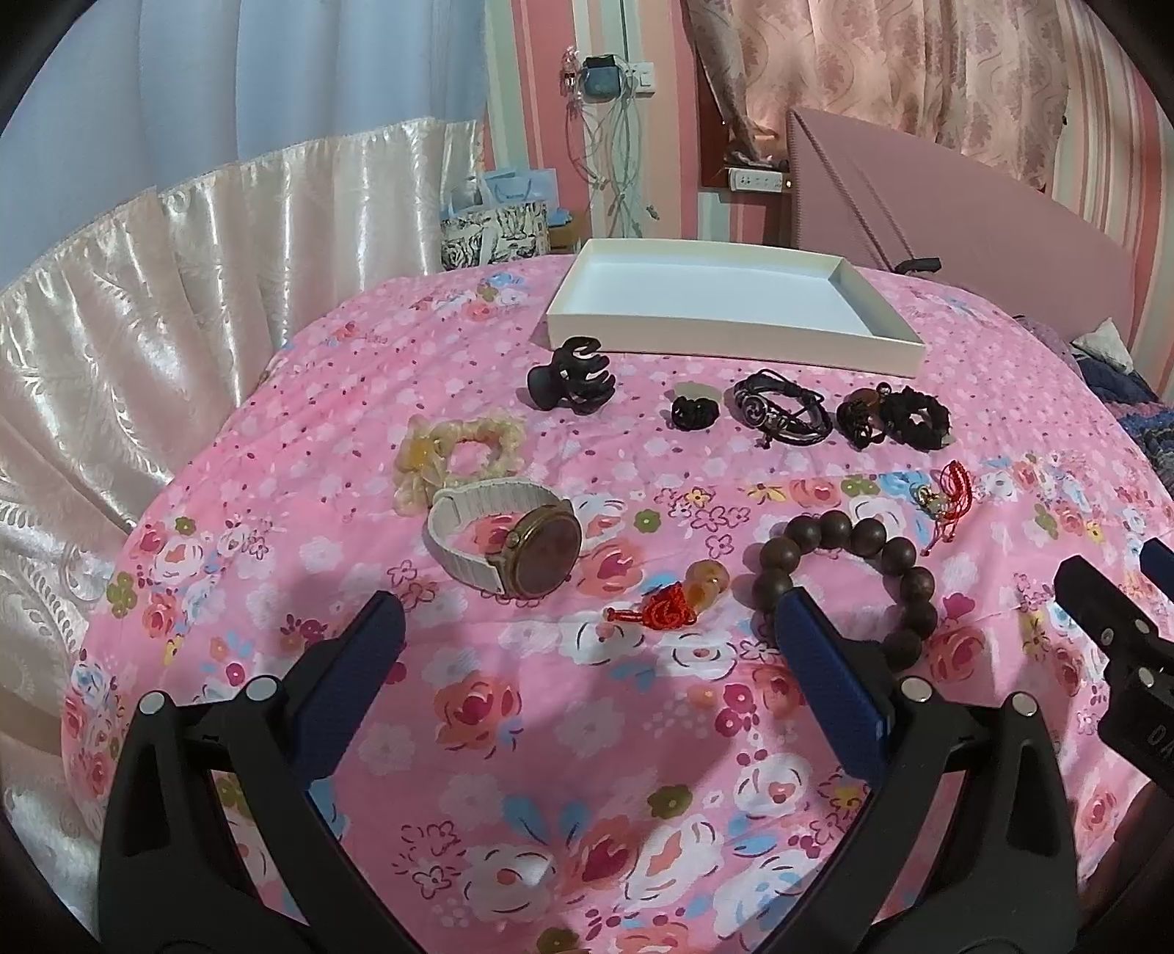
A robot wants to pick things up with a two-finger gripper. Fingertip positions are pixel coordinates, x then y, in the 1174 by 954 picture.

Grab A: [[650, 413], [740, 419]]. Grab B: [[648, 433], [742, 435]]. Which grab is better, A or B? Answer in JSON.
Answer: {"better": "A", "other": "misses"}

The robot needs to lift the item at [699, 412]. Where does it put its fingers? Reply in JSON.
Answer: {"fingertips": [[645, 402], [744, 436]]}

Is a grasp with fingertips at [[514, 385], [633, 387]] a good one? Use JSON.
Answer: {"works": true}

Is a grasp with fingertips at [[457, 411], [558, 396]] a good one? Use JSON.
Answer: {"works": false, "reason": "finger_hits_object"}

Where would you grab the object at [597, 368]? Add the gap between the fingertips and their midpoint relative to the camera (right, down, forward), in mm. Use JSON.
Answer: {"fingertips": [[519, 383], [628, 391]], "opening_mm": 76, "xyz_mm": [-10, -54, 300]}

